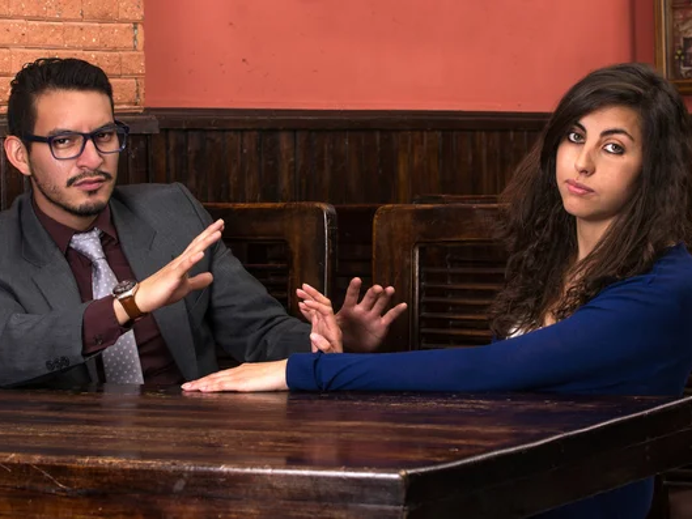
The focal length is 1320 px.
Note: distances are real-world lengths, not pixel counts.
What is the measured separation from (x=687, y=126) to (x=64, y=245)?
1378 millimetres

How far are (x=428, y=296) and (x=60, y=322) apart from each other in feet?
2.48

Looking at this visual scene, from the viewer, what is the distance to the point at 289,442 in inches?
61.1

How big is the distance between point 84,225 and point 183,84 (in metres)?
1.86

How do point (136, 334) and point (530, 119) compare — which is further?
point (530, 119)

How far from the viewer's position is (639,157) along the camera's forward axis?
2.18 meters

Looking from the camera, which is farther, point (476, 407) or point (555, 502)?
point (476, 407)

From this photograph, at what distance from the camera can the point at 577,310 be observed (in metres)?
2.07

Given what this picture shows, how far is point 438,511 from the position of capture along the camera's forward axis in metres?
1.35

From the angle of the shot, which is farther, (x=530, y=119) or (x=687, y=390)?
(x=530, y=119)

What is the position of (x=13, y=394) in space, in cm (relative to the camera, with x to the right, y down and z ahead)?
(-55, 22, 218)

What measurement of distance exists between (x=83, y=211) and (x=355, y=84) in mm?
2310

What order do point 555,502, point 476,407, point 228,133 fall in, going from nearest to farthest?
point 555,502, point 476,407, point 228,133

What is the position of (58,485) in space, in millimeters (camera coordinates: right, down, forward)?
(-329, 259, 1503)

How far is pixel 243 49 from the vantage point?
4805 millimetres

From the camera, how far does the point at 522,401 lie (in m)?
1.85

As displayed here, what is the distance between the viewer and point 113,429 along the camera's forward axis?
1.72 metres

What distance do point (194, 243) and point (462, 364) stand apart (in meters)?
0.63

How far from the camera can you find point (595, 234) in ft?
7.29

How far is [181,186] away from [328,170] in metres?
1.91

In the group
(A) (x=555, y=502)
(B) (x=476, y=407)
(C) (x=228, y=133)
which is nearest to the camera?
(A) (x=555, y=502)

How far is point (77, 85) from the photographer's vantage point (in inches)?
115

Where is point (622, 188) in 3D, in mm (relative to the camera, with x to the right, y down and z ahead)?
(454, -116, 2168)
